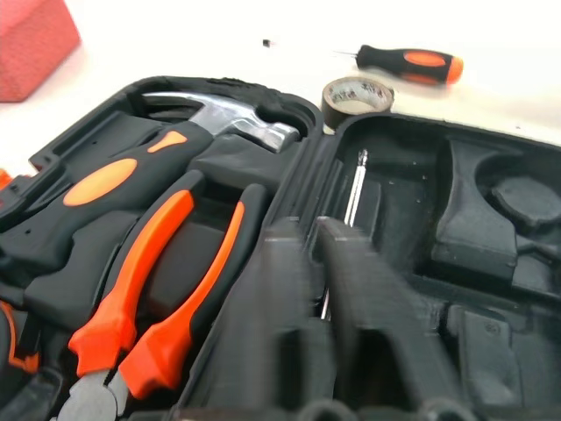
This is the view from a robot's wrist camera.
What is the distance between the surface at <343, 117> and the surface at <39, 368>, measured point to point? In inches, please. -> They're about 8.4in apart.
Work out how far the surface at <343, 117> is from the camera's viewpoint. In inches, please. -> Estimated at 9.4in.
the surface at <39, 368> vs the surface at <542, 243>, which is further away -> The surface at <542, 243> is the more distant one.
